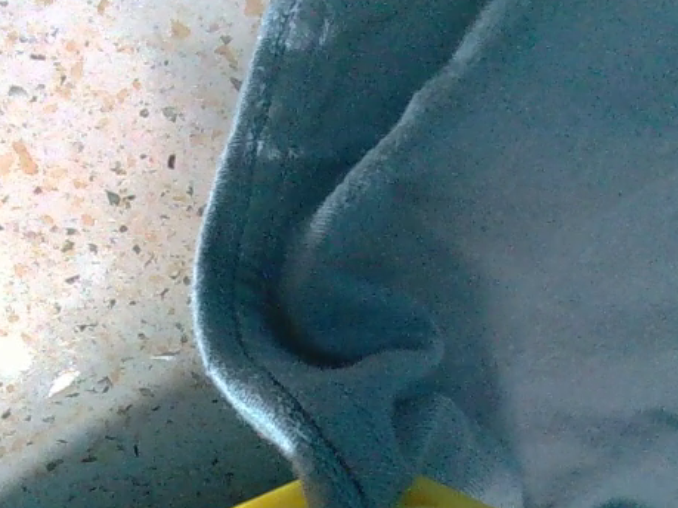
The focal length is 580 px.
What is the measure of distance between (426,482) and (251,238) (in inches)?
2.92

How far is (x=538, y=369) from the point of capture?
0.551 ft

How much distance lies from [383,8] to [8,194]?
0.095 meters

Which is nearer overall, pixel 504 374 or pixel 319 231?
pixel 319 231

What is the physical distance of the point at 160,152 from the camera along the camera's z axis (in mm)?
135

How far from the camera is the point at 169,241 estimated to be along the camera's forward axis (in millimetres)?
140

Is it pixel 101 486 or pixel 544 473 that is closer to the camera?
pixel 101 486

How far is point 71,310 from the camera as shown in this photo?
0.460 feet

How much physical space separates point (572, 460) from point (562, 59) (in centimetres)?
12.1

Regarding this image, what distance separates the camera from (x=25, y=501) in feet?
0.491

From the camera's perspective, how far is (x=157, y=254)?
14.1 centimetres

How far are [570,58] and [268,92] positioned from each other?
0.256 feet

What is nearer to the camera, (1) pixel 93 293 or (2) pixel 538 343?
(1) pixel 93 293

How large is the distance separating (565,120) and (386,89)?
49mm

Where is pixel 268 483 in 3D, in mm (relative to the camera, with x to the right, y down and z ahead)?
(-20, 66, 162)

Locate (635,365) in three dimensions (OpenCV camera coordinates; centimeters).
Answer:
(9.4, 3.5, 17.6)

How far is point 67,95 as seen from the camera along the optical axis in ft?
0.422

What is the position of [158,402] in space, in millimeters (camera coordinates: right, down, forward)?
(-47, 39, 150)

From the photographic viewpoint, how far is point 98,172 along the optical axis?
0.134 meters

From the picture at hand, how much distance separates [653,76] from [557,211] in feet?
0.144

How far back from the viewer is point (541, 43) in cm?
14.5
